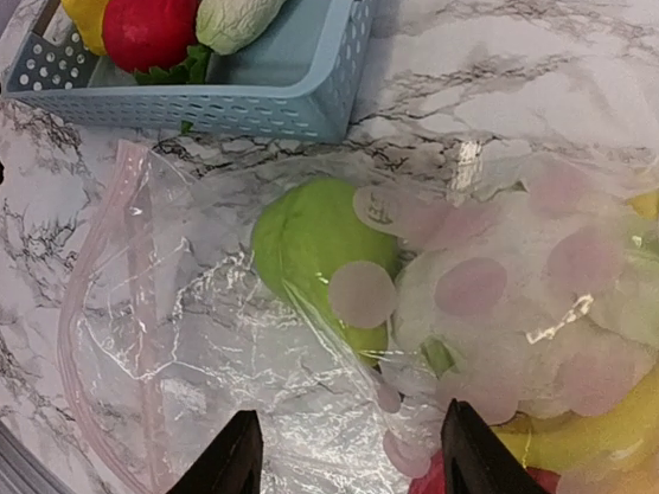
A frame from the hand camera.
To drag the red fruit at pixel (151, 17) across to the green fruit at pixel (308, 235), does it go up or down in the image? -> Down
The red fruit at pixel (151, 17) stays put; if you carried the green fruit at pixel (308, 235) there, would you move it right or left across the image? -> Left
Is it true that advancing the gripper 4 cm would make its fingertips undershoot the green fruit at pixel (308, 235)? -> Yes
